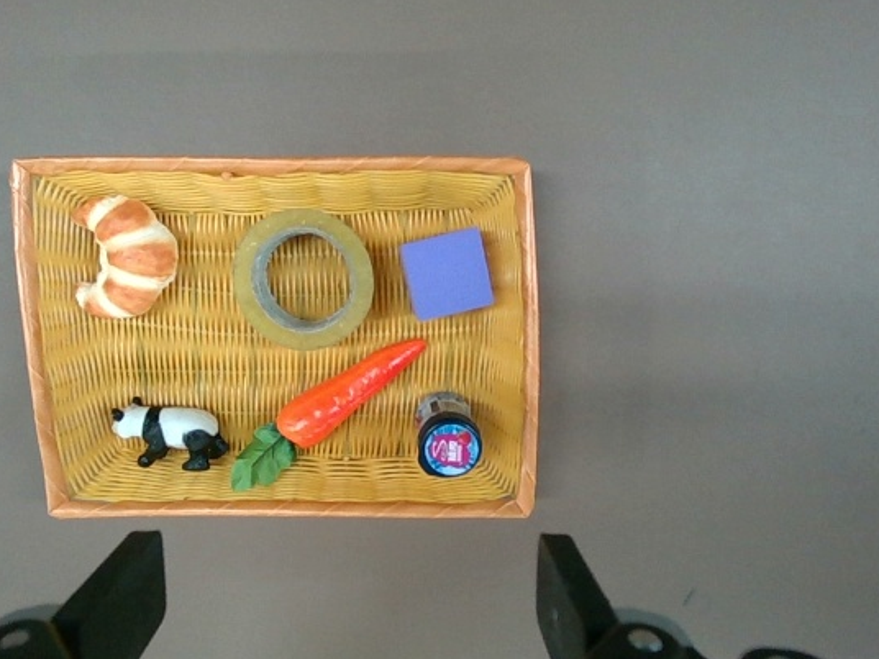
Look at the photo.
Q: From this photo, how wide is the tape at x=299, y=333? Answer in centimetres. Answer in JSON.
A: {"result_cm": 10.9}
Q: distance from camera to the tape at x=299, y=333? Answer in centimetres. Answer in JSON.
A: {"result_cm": 50.6}
